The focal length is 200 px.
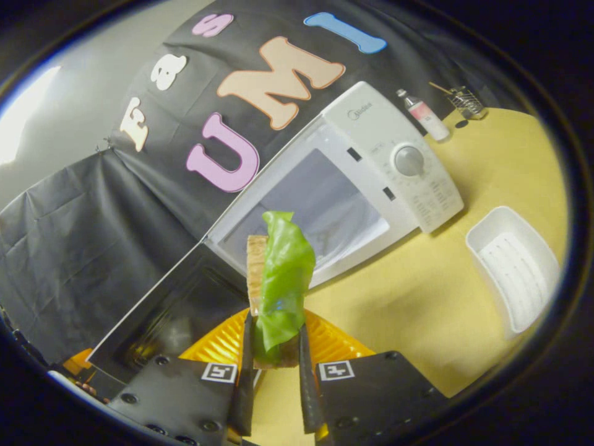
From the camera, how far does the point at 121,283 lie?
53.7 centimetres

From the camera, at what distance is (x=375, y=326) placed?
21.5cm

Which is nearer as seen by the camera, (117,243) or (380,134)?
(380,134)

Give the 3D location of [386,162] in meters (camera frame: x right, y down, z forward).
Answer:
(0.109, -0.082, 0.214)

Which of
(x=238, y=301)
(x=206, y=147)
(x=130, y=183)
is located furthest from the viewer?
(x=130, y=183)

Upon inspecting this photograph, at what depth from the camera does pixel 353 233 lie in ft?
1.181

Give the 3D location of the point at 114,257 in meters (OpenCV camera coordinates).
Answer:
(-0.765, 0.163, 0.568)

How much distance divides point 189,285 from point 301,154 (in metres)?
0.290

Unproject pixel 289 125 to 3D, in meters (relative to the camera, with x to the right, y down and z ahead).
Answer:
(-0.014, -0.343, 0.551)

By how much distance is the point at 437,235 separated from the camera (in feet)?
0.838

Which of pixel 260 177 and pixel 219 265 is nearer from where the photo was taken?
pixel 260 177

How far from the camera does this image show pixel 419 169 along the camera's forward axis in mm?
208

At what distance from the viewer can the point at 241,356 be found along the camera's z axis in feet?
0.235

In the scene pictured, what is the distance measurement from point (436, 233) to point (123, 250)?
40.79 inches

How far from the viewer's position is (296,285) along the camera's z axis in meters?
0.116

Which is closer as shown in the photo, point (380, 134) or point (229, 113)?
point (380, 134)

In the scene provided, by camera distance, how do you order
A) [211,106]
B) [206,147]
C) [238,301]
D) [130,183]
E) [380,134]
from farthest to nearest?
[130,183] > [206,147] > [211,106] > [238,301] > [380,134]

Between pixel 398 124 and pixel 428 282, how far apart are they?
8.71 inches

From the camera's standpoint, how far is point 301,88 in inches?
18.95

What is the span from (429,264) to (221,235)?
13.62 inches

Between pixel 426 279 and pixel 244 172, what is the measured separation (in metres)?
0.643

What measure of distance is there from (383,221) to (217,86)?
708 mm

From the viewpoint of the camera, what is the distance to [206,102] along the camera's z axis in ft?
1.777
